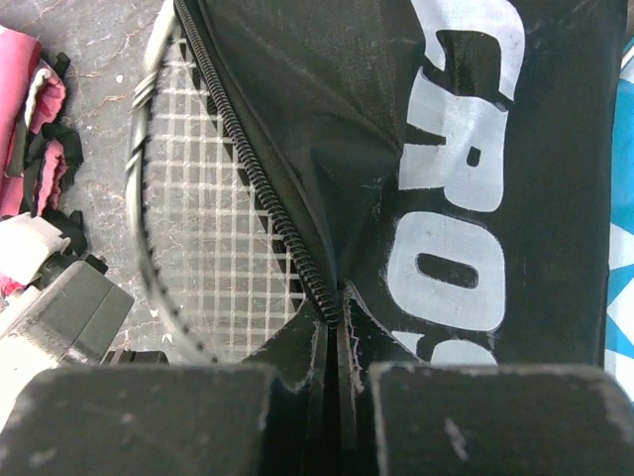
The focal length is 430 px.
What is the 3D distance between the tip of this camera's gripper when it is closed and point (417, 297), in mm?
94

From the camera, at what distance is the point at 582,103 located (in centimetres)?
19.8

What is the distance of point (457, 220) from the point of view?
226 mm

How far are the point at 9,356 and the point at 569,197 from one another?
23.0 cm

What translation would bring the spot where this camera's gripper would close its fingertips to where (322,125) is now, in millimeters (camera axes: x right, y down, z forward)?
(-3, -70, 53)

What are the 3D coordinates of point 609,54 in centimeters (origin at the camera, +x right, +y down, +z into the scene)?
(13.6, -8.6, 19.1)

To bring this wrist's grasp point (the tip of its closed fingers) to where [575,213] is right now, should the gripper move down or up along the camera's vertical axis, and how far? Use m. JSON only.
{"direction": "up", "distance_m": 0.029}

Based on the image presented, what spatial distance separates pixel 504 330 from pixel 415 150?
106 mm

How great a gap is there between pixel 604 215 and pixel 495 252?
0.173 ft

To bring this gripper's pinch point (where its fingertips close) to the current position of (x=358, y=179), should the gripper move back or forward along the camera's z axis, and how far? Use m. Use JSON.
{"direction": "forward", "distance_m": 0.064}

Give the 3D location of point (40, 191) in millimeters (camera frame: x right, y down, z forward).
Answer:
(-255, -42, 406)

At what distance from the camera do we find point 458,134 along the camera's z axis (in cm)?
22.3

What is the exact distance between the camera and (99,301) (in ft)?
0.460

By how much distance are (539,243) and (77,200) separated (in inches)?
15.33

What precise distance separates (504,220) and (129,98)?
1.049 ft

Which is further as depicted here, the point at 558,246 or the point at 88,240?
the point at 88,240

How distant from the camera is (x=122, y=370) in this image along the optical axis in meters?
0.035

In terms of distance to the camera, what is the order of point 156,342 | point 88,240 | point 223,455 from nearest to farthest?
1. point 223,455
2. point 156,342
3. point 88,240

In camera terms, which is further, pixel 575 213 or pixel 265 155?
pixel 575 213

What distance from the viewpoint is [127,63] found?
14.69 inches

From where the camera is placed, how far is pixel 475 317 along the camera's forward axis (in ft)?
0.733

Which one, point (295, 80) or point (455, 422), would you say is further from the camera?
point (295, 80)

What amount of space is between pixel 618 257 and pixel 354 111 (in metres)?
0.147

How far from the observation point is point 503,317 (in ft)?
0.718

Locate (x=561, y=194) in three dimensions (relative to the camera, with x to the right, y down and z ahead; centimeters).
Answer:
(12.1, -2.1, 20.5)

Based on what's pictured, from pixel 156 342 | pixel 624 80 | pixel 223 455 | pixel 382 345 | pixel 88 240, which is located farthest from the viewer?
pixel 88 240

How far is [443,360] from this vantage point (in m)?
0.223
